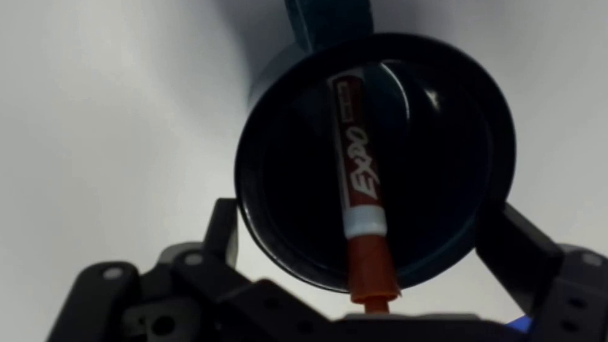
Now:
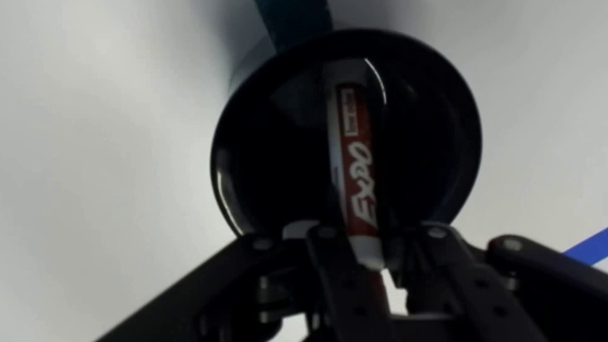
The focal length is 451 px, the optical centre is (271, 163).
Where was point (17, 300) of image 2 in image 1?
[4, 297]
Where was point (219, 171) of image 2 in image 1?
[243, 169]
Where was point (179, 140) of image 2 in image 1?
[193, 142]
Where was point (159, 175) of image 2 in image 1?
[169, 176]
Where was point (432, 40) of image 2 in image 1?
hidden
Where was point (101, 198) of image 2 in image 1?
[105, 195]
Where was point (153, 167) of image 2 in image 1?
[164, 167]
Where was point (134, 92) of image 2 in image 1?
[153, 88]
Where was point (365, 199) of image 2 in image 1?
moved
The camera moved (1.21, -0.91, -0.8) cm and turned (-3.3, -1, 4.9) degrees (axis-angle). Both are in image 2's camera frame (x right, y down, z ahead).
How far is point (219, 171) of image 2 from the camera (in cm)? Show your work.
In image 1: (243, 169)
Lens distortion: small
Without the rotation = (243, 169) rotated by (3.3, 1, -4.9) degrees = (250, 145)
Shift in x = 250 - 219 = 31 px
Pixels from centre = 250 - 271 = -21 px
Depth = (focal length · move right - pixels from centre · move ahead) / shift = (451 · 1.21 - (-21) · (-0.8)) / 31 = (545.71 - 16.8) / 31 = 528.91 / 31 = 17.1 cm
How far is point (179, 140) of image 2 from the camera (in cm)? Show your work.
In image 1: (193, 142)
Lens distortion: small
Without the rotation = (193, 142) rotated by (3.3, 1, -4.9) degrees = (198, 122)
Shift in x = 198 - 179 = 19 px
Pixels from centre = 198 - 271 = -73 px
Depth = (focal length · move right - pixels from centre · move ahead) / shift = (451 · 1.21 - (-73) · (-0.8)) / 19 = (545.71 - 58.4) / 19 = 487.31 / 19 = 25.6 cm
